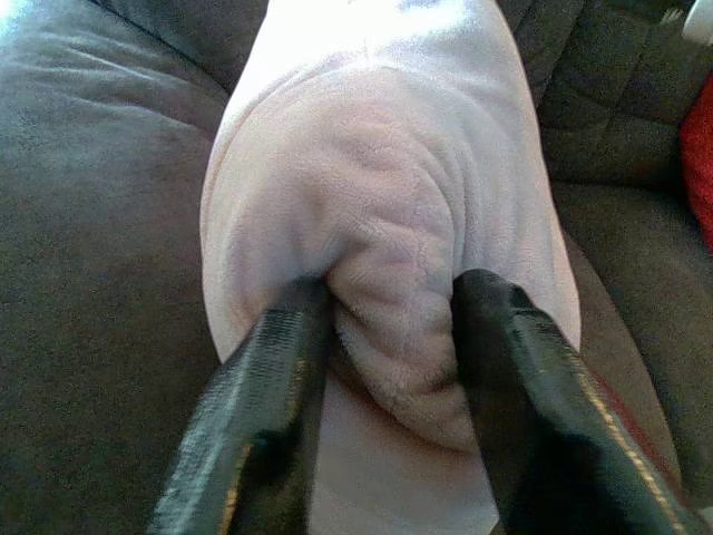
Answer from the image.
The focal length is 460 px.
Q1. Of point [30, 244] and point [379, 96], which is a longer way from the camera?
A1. point [30, 244]

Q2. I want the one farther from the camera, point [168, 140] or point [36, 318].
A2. point [168, 140]

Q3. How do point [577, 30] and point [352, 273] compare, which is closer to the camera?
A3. point [352, 273]

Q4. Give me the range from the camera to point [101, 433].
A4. approx. 21.3cm

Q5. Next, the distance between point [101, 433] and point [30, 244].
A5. approx. 12.7cm

